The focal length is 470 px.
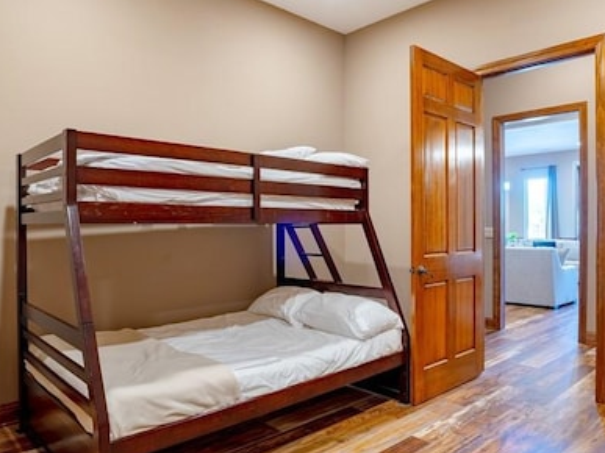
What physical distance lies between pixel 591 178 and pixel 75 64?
14.7 feet

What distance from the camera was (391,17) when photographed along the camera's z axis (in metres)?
4.12

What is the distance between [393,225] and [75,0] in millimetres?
2738

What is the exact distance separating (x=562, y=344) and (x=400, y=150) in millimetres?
2374

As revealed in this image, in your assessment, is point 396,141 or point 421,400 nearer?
point 421,400

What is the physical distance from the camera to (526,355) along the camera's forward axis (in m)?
3.92

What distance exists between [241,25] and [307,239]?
5.96 feet

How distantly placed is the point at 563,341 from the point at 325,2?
148 inches

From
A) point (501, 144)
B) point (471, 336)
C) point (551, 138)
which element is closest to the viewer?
point (471, 336)

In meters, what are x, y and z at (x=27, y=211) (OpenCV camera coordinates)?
(-1.48, -0.08, 2.75)

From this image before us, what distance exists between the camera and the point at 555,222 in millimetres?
10162

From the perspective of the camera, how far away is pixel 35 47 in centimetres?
293

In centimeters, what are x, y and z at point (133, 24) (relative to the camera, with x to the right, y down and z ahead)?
(-110, -134, 329)

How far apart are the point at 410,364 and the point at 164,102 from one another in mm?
2437

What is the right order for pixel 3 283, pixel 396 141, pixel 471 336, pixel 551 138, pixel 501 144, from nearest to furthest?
1. pixel 3 283
2. pixel 471 336
3. pixel 396 141
4. pixel 501 144
5. pixel 551 138

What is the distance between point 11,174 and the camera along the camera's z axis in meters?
2.86

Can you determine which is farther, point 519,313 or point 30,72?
point 519,313

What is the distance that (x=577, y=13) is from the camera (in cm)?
294

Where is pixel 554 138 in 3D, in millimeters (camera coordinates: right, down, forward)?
(4763, -1663, 8532)

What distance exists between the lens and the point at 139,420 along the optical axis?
1.91 m

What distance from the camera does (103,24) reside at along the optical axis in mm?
3172

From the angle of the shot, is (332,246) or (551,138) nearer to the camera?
(332,246)

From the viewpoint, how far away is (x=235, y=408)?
219cm
